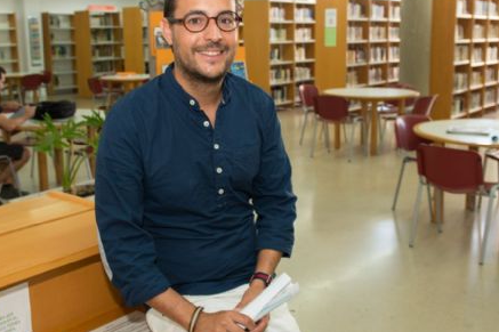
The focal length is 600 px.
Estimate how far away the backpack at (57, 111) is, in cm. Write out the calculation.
Endpoints: (35, 111), (76, 108)
Physical span ~ 38.1 cm
Span in pixels = sqrt((76 - 35)**2 + (111 - 108)**2) = 41 px
Depth = focal length * physical span / span in pixels = 600 * 38.1 / 41 = 557.6 cm
